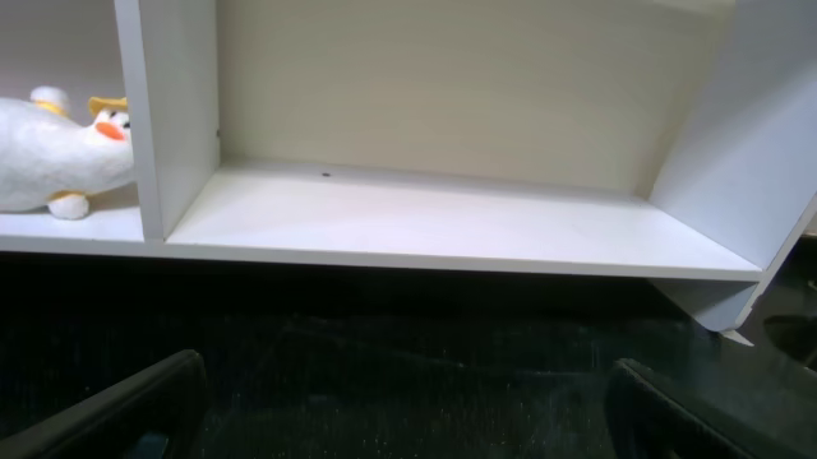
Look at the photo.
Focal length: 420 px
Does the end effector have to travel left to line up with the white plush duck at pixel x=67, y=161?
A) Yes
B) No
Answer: A
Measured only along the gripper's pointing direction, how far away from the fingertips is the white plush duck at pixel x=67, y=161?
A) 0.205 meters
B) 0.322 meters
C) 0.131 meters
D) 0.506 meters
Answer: A
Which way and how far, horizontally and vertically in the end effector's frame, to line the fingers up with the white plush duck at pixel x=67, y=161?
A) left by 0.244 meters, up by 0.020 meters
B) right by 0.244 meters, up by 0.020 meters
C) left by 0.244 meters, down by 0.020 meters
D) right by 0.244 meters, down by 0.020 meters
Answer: C
